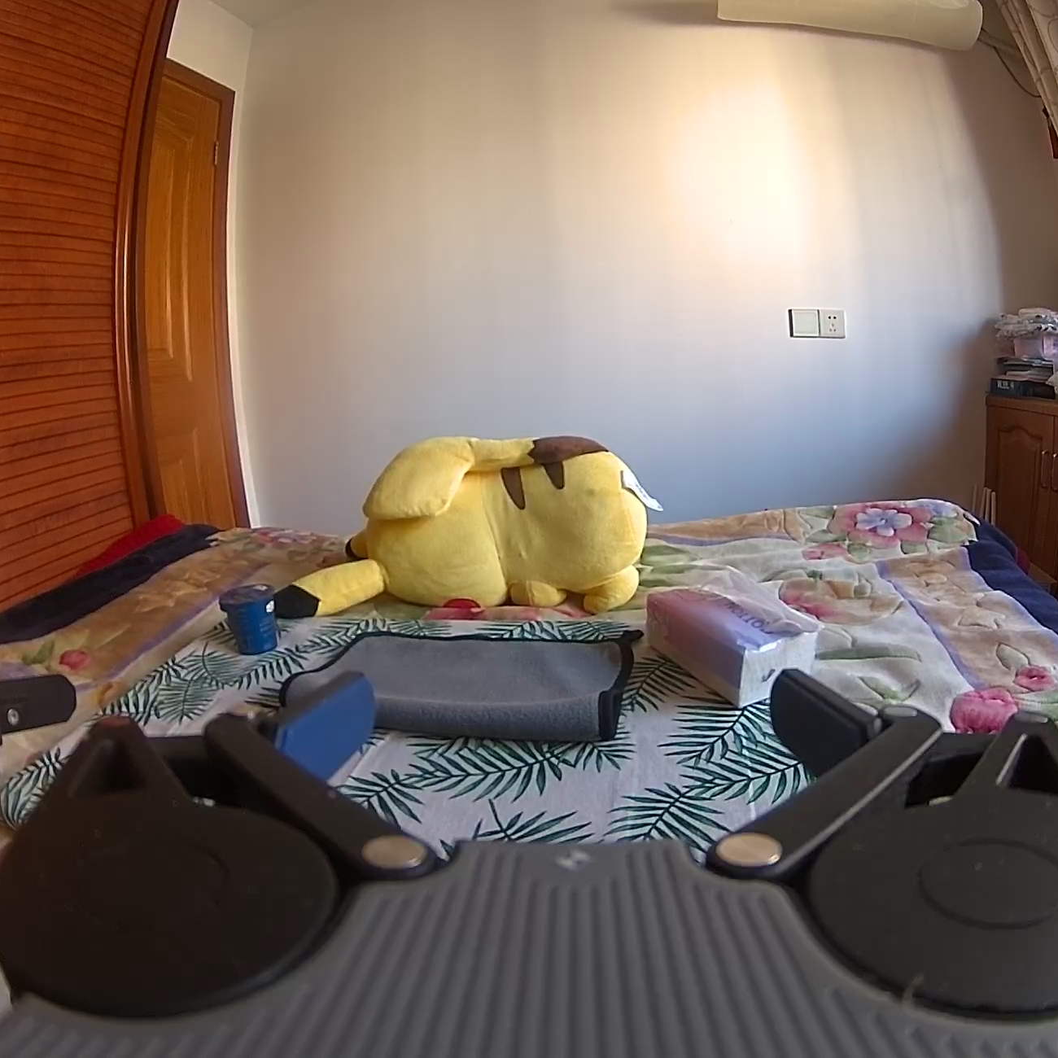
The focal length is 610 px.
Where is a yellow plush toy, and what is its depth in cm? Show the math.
Position in the image: (488, 523)
Edges: (466, 438), (469, 599)
Size in the image = sqrt((469 - 466)**2 + (599 - 438)**2) = 161 px
Real size ~ 21.0 cm
Distance from the camera = focal length * real size / size in the image = 610 * 21.0 / 161 = 79.6 cm
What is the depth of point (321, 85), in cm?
151.6
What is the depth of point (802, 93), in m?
1.359
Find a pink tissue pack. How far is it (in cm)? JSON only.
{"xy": [727, 630], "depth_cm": 47.9}
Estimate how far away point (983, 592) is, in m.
0.679
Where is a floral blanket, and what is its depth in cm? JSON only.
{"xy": [918, 630], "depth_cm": 59.4}
